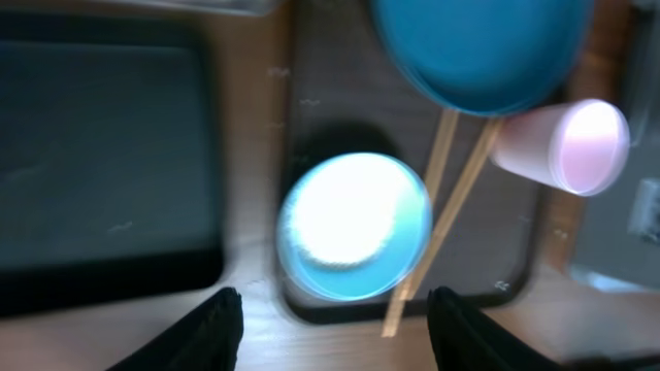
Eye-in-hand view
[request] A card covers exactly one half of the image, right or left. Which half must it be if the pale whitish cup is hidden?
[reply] right
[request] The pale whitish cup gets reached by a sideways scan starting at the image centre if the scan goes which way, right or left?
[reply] right
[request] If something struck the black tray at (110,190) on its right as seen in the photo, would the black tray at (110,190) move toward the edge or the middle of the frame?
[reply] the edge
